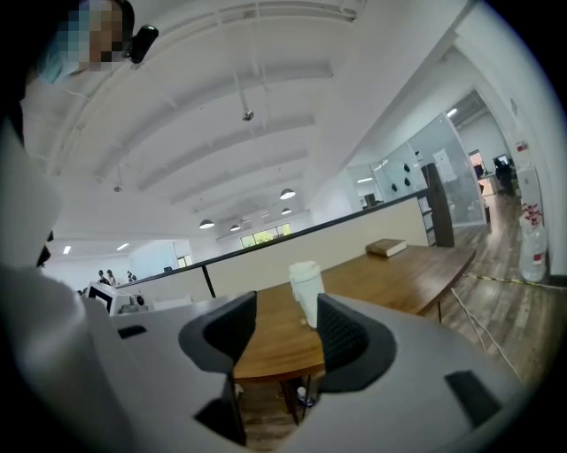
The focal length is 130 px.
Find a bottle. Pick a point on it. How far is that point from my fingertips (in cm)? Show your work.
Where the fingertips would meet: pixel (277, 289), depth ≈ 10.7 cm
Bottle: pixel (307, 291), depth ≈ 31.3 cm
Ahead = object depth - fingertip depth = 31.3 - 10.7 = 20.6 cm
Right of the fingertips ≈ 6.2 cm
Down from the fingertips ≈ 11.0 cm
Straight-line distance = sqrt(ahead^2 + right^2 + down^2) = sqrt(20.6^2 + 6.2^2 + 11.0^2) = 24.2 cm
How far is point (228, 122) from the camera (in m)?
2.281
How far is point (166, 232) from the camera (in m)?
4.036
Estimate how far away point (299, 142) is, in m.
3.482
